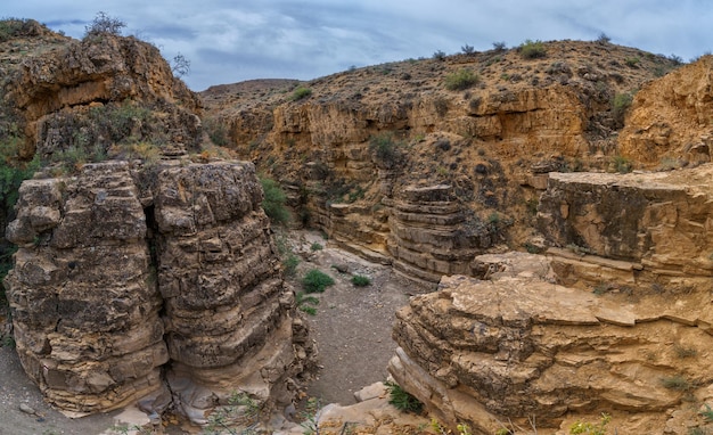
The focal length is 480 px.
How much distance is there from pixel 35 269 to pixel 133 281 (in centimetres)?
167

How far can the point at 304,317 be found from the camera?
1206cm

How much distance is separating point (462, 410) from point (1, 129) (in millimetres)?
11920

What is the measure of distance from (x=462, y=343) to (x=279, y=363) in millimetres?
4723

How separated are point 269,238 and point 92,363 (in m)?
4.02

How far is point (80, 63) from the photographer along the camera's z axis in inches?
417

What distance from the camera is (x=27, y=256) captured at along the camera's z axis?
8.48m

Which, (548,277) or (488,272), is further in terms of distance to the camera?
(488,272)

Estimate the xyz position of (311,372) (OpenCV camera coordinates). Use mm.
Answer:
(-1010, 3491, 10820)

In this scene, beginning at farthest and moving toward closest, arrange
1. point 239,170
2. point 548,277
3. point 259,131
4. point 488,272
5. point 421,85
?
1. point 259,131
2. point 421,85
3. point 239,170
4. point 488,272
5. point 548,277

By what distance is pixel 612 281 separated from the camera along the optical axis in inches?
218

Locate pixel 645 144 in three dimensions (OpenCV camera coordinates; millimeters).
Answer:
(6137, -1562, 10242)

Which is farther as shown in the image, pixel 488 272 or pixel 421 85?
pixel 421 85

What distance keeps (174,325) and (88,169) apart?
316cm

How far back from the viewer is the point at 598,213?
18.6 ft

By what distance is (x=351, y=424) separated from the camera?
6574mm

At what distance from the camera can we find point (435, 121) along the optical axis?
19312 mm

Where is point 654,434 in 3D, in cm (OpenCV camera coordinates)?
(276, 201, 447)

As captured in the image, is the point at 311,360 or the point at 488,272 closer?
the point at 488,272

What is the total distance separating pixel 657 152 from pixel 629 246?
5651 millimetres

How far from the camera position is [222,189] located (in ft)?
30.0

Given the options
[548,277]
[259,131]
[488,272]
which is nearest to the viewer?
[548,277]

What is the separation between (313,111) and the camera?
74.9 ft
